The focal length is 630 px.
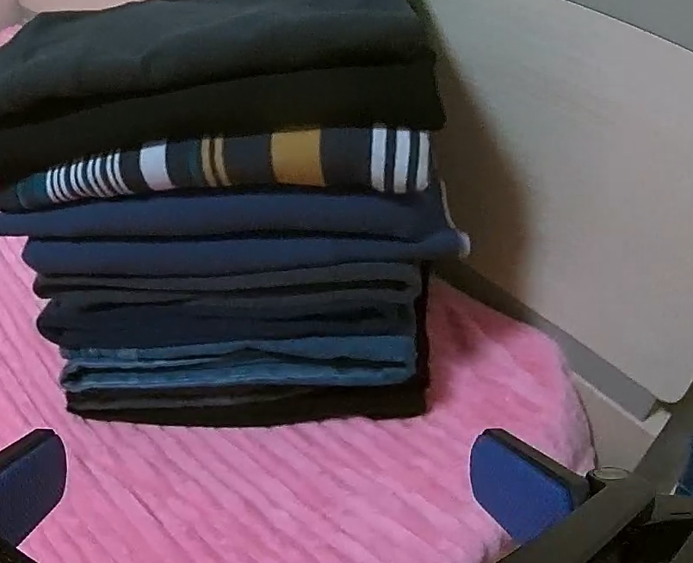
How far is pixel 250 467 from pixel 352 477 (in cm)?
9.2

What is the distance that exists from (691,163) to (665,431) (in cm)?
29.6

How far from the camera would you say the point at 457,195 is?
64.9 centimetres

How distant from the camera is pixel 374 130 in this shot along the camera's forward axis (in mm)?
408

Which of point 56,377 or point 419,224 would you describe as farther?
point 56,377

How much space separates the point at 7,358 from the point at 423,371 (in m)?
0.47

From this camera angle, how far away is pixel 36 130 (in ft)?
1.35

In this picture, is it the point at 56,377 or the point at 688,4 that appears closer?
the point at 688,4

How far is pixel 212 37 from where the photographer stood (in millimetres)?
384

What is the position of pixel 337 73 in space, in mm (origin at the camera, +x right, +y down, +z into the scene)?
(-3, -131, 392)

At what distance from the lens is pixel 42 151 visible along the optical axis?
0.42 meters

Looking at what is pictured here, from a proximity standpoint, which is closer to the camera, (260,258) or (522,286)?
(260,258)

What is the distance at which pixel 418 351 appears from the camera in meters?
0.56

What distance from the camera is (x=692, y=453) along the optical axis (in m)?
0.55

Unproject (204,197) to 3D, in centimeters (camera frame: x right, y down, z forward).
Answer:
(-9.9, -5.9, 43.8)

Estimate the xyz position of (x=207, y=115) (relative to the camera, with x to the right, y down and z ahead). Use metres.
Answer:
(-0.090, -0.109, 0.402)

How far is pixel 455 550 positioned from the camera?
51.0cm

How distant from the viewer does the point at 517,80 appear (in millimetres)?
521

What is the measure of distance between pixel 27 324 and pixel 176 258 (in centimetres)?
34.5

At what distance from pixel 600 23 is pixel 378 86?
0.20 m

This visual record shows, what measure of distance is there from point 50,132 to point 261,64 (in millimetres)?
161
